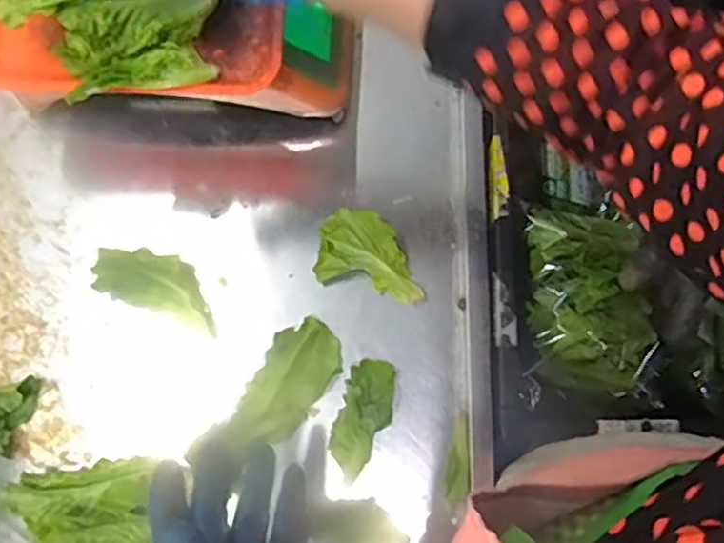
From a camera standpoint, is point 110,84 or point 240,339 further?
point 240,339

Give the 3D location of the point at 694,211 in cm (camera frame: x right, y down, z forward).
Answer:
(14.7, -2.7, 28.9)

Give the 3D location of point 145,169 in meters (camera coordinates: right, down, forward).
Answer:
(-0.198, -0.094, 0.625)

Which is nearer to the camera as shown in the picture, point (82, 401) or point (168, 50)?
point (168, 50)

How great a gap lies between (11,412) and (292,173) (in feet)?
1.017

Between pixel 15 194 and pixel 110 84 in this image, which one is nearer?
pixel 110 84

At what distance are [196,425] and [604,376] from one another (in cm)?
35.1

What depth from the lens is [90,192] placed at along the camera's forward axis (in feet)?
2.025

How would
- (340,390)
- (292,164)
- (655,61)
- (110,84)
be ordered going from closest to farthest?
(655,61) → (110,84) → (340,390) → (292,164)

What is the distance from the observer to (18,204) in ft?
2.003

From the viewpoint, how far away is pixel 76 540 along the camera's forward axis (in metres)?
0.479

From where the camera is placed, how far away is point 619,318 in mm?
578

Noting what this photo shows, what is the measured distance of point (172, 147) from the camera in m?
0.628

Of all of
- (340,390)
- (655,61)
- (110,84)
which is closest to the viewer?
(655,61)

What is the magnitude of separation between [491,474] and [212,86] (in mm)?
375

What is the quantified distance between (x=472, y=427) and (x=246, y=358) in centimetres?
20.0

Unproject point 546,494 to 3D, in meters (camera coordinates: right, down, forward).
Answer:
(0.102, 0.123, 0.365)

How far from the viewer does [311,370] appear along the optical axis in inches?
22.37

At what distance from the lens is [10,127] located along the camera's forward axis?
0.622 metres

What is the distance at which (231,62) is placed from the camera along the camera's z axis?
0.520 metres

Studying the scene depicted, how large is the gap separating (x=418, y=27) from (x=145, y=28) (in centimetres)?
22.5

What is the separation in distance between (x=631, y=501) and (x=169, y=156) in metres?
0.476

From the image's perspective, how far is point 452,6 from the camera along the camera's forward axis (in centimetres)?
34.6
